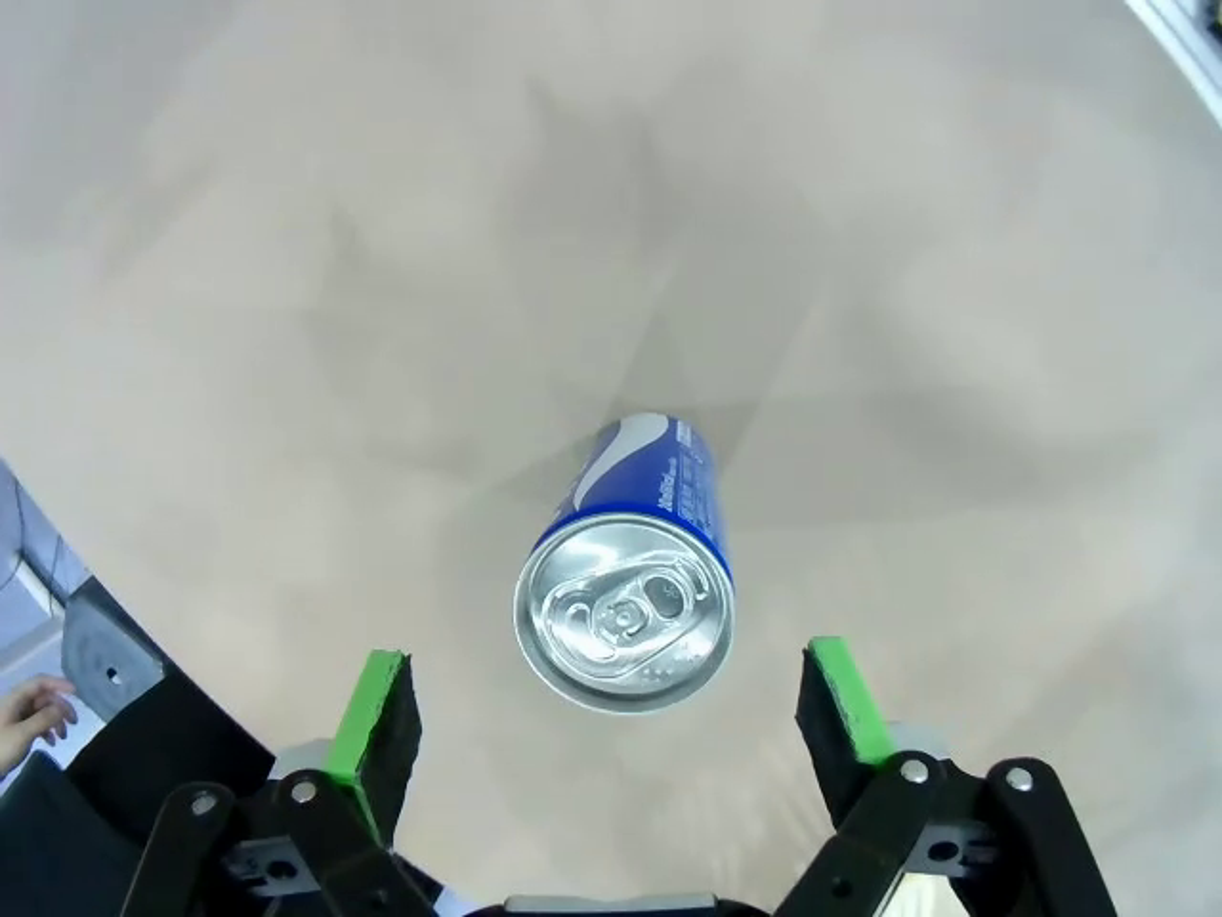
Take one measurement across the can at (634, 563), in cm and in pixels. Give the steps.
Real size ≈ 4.7 cm
Edges: (517, 585), (721, 548)
Apparent size = sqrt((721 - 517)^2 + (585 - 548)^2) = 207 px
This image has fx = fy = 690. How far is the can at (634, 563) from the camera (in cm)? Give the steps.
Depth = focal length * real size / apparent size = 690 * 4.7 / 207 = 15.7 cm
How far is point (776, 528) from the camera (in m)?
0.282
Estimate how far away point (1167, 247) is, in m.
0.231
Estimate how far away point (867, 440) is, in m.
0.269
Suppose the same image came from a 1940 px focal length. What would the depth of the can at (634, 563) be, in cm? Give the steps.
Depth = focal length * real size / apparent size = 1940 * 4.7 / 207 = 44.0 cm
